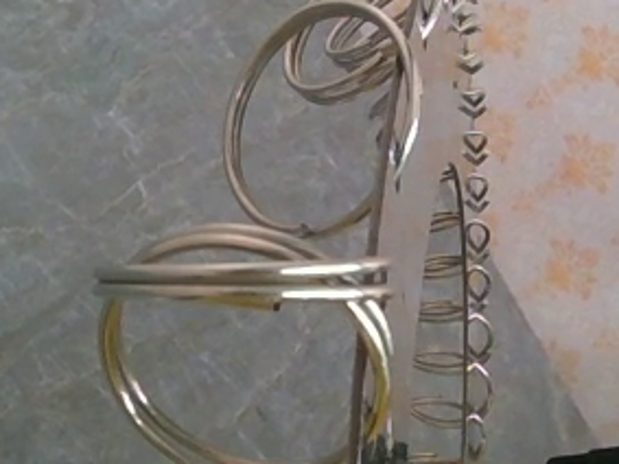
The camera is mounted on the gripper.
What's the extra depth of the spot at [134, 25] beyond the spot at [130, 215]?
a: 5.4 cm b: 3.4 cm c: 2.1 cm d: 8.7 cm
d: 8.7 cm
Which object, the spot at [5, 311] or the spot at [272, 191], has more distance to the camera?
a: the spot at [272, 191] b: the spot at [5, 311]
a: the spot at [272, 191]
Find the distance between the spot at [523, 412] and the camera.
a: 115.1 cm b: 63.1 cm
b: 63.1 cm
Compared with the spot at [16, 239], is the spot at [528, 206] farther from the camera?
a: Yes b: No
a: Yes
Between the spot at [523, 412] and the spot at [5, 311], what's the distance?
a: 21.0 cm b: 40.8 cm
b: 40.8 cm
